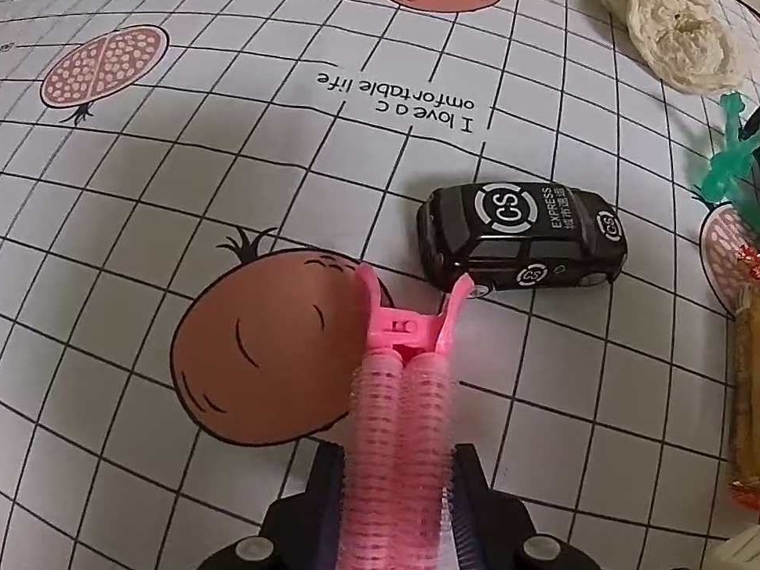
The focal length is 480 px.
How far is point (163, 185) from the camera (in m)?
0.16
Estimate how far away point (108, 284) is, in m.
0.15
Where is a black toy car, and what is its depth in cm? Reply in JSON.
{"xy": [508, 234], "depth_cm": 13.4}
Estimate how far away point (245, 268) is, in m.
0.15
